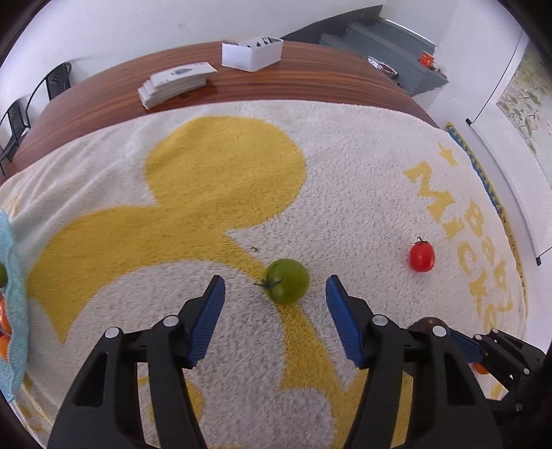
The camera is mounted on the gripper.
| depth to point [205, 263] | 14 cm |
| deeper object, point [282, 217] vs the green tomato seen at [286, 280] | point [282, 217] |
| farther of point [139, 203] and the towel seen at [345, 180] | the towel seen at [345, 180] |
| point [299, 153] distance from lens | 20 cm |
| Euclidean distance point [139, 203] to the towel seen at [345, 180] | 19 cm |
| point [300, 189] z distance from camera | 18 cm |
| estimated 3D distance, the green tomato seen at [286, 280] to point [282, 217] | 6 cm |
